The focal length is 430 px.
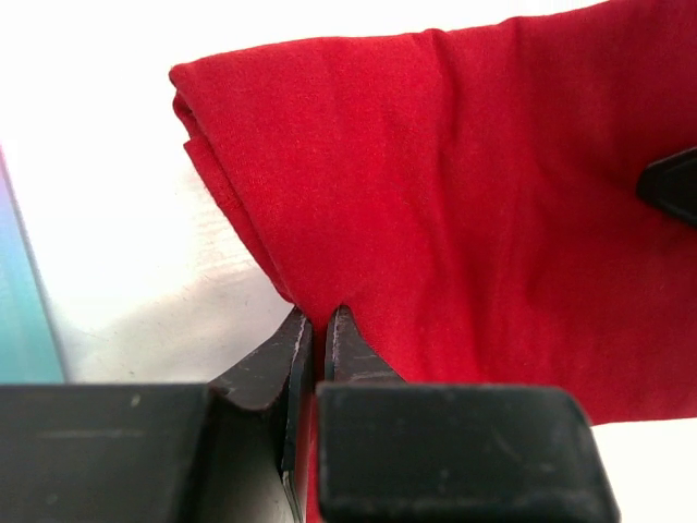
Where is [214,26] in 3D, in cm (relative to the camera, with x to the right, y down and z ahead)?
(-6.8, -12.9, 22.9)

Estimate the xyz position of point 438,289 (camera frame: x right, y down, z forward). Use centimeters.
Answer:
(4.2, 1.0, 18.2)

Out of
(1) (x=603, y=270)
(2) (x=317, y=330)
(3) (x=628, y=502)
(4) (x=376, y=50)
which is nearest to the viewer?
(2) (x=317, y=330)

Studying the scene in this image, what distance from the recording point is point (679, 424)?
0.27 metres

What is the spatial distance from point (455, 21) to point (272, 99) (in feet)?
0.53

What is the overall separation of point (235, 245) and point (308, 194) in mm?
97

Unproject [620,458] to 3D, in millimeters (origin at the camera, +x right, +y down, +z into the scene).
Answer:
(176, 121, 266)

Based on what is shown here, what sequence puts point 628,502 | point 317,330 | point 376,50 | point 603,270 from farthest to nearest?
point 628,502
point 603,270
point 376,50
point 317,330

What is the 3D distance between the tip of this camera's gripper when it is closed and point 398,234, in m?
0.04

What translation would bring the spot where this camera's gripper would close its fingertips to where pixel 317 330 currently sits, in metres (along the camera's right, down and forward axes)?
(-0.002, 0.005, -0.008)

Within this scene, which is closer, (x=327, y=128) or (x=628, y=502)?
(x=327, y=128)

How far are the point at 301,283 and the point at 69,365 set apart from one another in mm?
159

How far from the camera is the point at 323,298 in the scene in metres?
0.15

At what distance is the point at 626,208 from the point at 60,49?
29.2 cm

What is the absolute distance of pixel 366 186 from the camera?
163 mm

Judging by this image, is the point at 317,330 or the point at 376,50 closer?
the point at 317,330

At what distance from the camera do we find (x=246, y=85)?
14.4 centimetres

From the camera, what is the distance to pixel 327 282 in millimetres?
148

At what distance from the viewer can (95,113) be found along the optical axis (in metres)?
0.22

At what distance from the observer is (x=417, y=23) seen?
0.802 ft

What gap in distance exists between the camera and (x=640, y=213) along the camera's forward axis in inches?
7.72

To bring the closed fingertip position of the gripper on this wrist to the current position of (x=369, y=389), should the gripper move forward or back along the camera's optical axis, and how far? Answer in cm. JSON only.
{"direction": "back", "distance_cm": 11.5}

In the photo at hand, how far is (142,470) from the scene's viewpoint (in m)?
0.03

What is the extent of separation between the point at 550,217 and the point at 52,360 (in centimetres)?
25.5

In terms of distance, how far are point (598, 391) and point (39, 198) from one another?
0.975ft

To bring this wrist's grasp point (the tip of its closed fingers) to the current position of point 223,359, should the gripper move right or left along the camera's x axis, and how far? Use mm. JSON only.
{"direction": "left", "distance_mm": 58}

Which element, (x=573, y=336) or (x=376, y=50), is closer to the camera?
(x=376, y=50)
